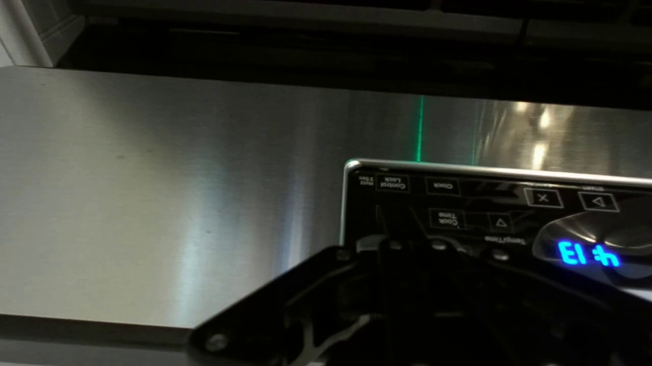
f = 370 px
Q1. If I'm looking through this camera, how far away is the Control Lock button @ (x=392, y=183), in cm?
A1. 20.5

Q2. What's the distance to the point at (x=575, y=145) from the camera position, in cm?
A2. 22.7

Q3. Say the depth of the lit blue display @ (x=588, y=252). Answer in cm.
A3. 18.6

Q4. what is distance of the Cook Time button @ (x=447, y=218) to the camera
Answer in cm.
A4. 19.3

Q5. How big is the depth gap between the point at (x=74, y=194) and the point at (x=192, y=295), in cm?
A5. 2.9

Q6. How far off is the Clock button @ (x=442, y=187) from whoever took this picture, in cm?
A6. 20.5

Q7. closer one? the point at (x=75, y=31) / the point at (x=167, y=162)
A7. point at (x=167, y=162)

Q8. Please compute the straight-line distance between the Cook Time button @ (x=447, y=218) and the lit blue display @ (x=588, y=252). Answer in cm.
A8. 7.0

